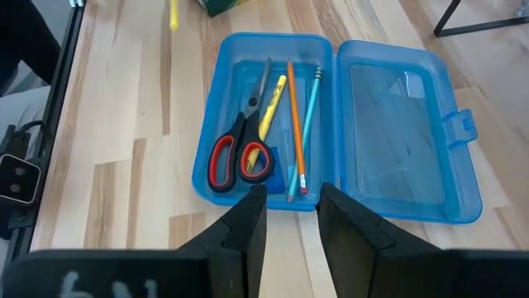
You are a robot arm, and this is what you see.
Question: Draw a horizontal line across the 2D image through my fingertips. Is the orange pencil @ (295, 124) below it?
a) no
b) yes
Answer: a) no

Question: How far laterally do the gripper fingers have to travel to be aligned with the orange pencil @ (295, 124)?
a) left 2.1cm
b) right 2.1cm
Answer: b) right 2.1cm

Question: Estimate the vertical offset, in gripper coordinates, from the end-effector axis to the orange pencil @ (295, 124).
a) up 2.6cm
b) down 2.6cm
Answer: b) down 2.6cm

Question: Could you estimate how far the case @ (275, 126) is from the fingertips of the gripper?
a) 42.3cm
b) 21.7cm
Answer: b) 21.7cm

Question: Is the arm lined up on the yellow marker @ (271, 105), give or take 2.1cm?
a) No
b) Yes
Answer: b) Yes

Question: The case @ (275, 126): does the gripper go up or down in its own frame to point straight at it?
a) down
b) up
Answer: a) down

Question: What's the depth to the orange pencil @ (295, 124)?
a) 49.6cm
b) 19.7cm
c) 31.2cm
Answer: c) 31.2cm

